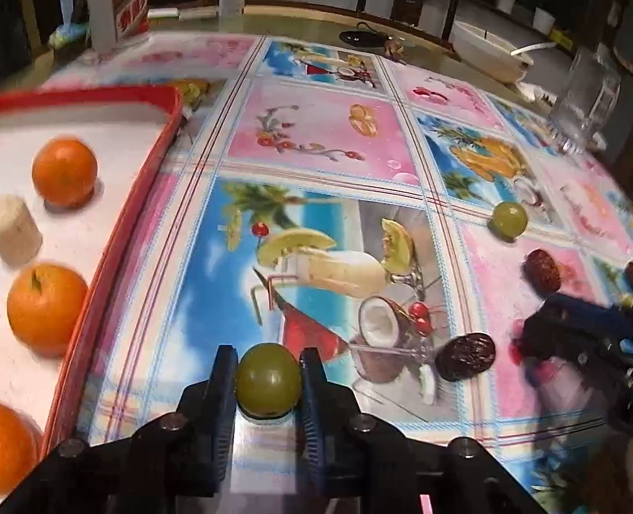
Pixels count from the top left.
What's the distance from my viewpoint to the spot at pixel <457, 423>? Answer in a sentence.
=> I'd say 12.7 centimetres.
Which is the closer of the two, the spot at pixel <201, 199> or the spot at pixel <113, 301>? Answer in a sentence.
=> The closer one is the spot at pixel <113, 301>.
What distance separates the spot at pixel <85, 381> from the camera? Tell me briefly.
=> 10.5 centimetres or so.
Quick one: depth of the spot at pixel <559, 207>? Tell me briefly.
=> About 26.0 centimetres.
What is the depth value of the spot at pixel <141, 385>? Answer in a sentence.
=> Its depth is about 11.1 centimetres.
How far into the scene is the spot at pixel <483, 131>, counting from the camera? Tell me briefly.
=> Maybe 31.0 centimetres.
